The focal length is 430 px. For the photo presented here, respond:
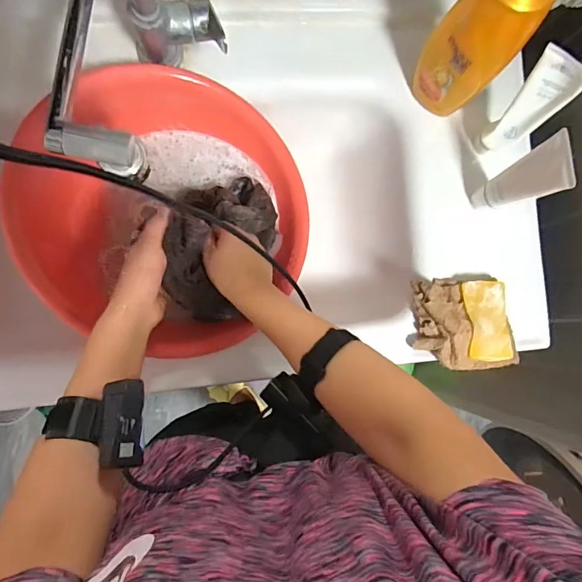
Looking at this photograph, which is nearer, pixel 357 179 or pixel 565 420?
pixel 357 179

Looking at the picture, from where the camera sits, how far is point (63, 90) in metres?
0.378

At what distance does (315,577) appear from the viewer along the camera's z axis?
0.246 meters

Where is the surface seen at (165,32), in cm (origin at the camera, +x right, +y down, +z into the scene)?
(-14.2, -29.0, 49.7)

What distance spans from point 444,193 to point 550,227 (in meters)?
0.208

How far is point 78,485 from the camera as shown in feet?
1.071

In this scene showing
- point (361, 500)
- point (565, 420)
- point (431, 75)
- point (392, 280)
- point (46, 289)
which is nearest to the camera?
point (361, 500)

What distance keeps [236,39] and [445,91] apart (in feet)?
0.915

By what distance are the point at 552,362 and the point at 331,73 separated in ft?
1.950

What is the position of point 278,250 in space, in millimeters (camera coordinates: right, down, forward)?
(-18, -59, 637)

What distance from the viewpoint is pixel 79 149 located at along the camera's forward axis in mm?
376

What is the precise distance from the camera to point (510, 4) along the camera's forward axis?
0.433 meters

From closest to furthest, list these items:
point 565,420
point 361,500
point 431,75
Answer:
point 361,500 → point 431,75 → point 565,420

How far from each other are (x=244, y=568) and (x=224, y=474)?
0.134 meters

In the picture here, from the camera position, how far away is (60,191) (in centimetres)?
56.7

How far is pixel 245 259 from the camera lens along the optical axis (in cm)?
45.5

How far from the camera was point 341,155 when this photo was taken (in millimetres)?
650

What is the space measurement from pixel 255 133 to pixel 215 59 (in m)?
0.105

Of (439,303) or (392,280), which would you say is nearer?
(439,303)

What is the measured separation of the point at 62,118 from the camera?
1.224ft

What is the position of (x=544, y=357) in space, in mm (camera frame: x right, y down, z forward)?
(453, 121, 760)

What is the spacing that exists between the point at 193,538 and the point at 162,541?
0.021 m

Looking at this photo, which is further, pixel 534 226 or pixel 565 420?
pixel 565 420
